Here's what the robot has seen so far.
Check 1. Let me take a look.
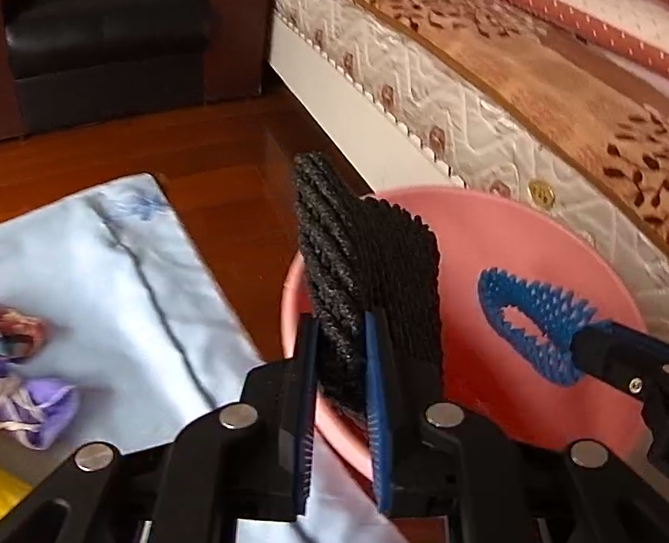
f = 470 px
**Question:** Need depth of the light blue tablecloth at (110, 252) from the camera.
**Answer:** ~0.275 m

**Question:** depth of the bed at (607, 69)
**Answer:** ~0.610 m

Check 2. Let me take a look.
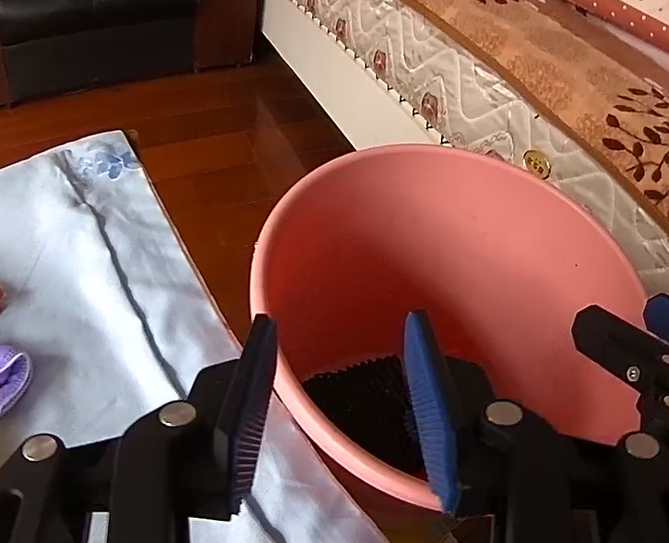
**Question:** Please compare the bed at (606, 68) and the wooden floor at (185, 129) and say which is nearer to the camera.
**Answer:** the bed

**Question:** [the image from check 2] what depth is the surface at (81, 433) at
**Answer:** ~0.186 m

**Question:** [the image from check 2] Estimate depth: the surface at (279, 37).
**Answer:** ~1.147 m

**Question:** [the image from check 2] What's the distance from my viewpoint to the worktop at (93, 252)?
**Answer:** ~0.236 m

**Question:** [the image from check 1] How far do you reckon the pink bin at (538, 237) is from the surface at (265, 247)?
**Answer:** ~0.738 m

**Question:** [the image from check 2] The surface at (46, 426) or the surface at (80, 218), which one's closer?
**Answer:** the surface at (46, 426)

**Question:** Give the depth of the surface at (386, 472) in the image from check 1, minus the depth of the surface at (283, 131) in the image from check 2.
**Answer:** -1.064 m

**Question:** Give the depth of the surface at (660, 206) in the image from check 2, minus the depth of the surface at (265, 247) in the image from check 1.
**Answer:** -0.603 m

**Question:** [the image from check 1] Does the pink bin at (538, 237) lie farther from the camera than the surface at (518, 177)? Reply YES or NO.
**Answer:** NO

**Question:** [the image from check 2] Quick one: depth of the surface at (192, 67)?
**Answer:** ~1.208 m

